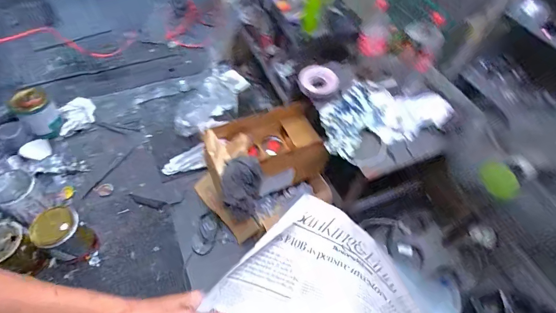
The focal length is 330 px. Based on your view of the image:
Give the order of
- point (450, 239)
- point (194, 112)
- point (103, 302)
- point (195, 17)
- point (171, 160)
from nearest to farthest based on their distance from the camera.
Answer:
point (103, 302) < point (450, 239) < point (171, 160) < point (194, 112) < point (195, 17)

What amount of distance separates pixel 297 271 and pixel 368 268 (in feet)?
0.333

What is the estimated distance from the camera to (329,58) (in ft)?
4.643

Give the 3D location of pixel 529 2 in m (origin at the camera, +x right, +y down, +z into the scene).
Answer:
(0.856, -0.526, 1.136)

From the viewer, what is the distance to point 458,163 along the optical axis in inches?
44.04

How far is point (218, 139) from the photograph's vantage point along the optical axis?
4.136 ft

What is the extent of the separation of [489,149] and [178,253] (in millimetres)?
1214

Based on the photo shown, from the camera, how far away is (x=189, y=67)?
2.094m

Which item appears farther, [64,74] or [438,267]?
[64,74]

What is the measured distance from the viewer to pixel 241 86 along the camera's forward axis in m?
1.708

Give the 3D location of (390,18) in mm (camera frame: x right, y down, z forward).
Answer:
(420, -515, 1242)

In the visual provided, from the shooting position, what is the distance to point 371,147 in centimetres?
109.6

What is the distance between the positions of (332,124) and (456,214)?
2.147 ft

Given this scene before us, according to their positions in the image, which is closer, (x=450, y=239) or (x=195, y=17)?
(x=450, y=239)

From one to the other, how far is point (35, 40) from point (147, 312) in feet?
6.645

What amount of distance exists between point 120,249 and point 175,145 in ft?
1.812

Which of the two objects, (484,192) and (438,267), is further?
(438,267)

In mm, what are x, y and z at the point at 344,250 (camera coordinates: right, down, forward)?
(98, 138, 489)

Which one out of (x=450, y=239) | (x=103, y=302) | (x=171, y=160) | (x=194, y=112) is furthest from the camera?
(x=194, y=112)

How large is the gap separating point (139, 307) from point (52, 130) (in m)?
1.597

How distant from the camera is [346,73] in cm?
139.9

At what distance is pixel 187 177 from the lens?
1.565 metres

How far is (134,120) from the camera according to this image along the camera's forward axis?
69.18 inches
